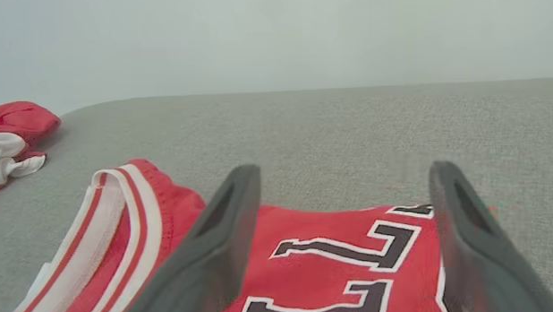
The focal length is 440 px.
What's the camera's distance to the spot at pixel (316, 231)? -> about 206 millimeters
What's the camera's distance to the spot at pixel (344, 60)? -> about 602 millimeters
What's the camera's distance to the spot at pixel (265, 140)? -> about 372 millimeters
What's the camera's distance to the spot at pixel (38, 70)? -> about 948 millimeters
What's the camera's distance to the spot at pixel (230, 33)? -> about 673 millimeters
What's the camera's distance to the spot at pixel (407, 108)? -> about 360 millimeters
